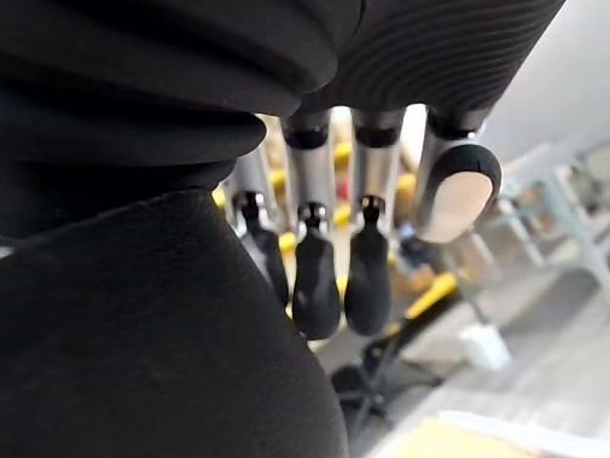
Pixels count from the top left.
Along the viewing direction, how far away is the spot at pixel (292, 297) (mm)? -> 117
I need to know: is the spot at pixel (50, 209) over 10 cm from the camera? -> no
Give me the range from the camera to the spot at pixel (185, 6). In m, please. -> 0.046
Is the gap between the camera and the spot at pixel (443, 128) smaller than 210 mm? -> yes
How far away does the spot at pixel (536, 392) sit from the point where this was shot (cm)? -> 109.2
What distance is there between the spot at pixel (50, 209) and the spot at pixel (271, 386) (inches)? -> 2.0
